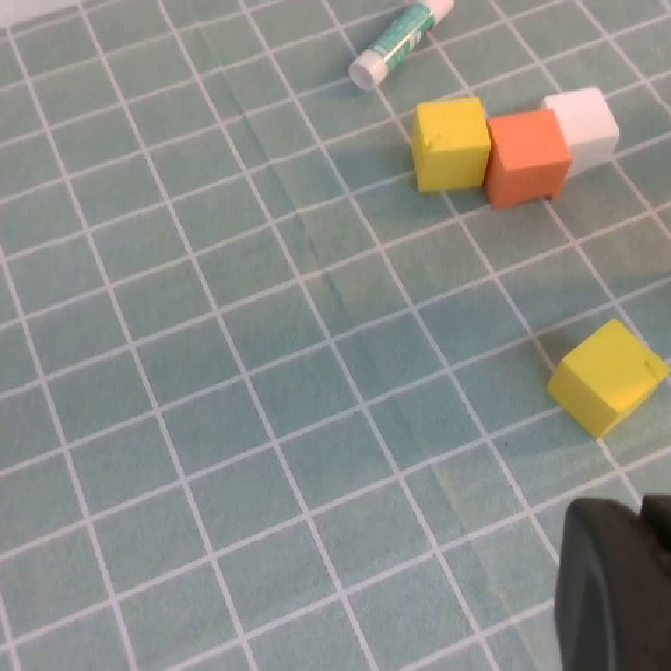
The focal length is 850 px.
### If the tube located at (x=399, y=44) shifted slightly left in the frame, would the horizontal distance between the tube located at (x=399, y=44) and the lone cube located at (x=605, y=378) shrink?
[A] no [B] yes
A

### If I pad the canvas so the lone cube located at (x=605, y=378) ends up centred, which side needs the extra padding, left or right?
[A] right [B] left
A

